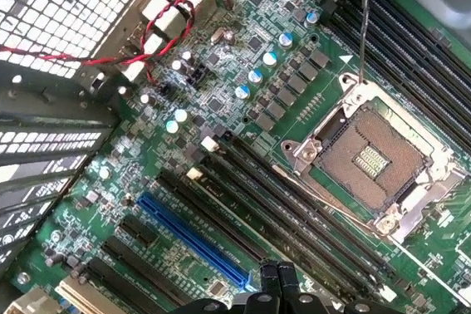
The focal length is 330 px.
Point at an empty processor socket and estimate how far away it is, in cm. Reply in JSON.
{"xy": [374, 161], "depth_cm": 21.1}
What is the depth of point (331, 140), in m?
0.208
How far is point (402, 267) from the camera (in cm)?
22.1
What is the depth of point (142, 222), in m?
0.224
